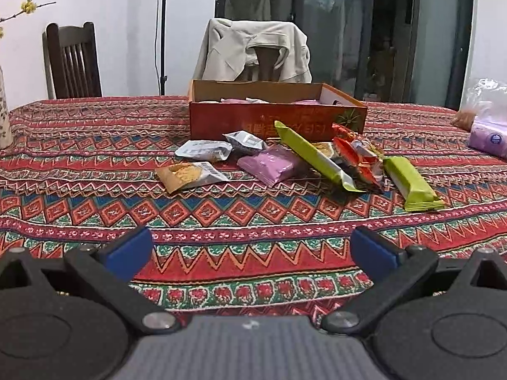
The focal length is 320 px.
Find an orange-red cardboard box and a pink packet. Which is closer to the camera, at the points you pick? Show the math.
Orange-red cardboard box: pixel (211, 121), depth ≈ 51.5 cm
Pink packet: pixel (274, 164), depth ≈ 41.6 cm
Comparison: 41.6 < 51.5
Closer to the camera: pink packet
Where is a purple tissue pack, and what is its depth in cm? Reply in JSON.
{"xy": [496, 128], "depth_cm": 55.4}
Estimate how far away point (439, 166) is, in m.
0.494
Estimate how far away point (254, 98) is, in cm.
73.6
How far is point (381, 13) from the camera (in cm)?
231.5
